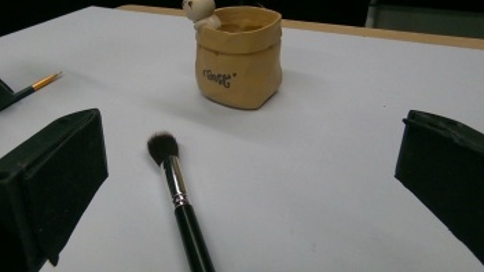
Which statement about distance from the camera is false: the handle is nearer or the tan pouch-shaped cup is nearer?

the tan pouch-shaped cup is nearer

Which fits the blank to make this true, closer to or farther from: 'the handle is ___ the camera than the tan pouch-shaped cup'?

closer to

If the photo is revealed on screen with a downward wipe, which of the handle or the tan pouch-shaped cup shows up first?

the tan pouch-shaped cup

